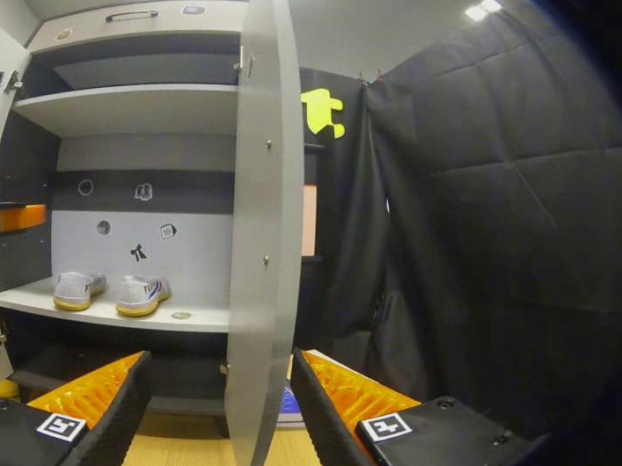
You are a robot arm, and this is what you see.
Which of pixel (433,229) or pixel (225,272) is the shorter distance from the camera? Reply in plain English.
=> Pixel (225,272) is nearer the lens.
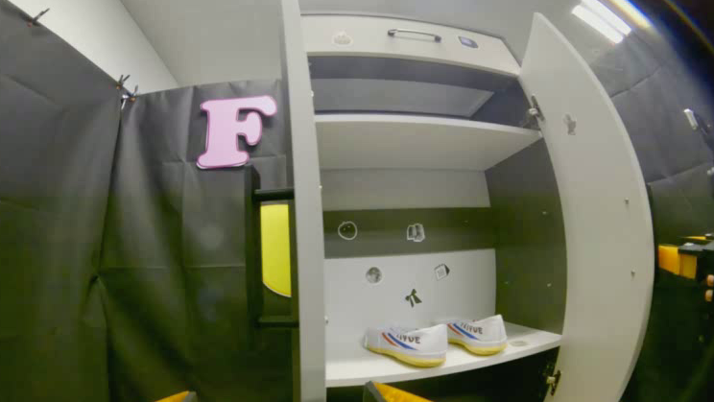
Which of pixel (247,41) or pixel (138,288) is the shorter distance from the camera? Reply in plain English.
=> Pixel (138,288) is nearer the lens.
